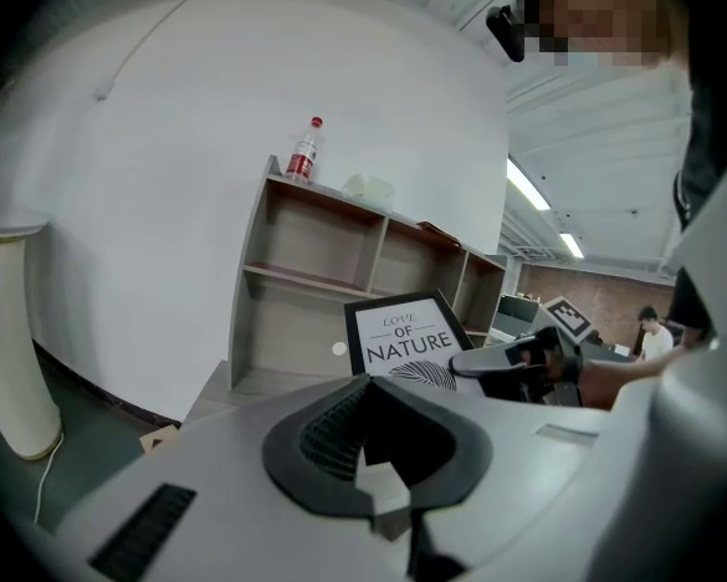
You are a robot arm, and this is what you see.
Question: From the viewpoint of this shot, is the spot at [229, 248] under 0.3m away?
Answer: nope

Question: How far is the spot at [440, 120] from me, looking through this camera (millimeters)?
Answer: 589mm

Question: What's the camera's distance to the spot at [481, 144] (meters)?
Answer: 0.675m

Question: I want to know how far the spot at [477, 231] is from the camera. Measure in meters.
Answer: 0.748m

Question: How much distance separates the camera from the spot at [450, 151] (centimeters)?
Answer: 63.0cm

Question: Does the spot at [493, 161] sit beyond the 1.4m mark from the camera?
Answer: nope

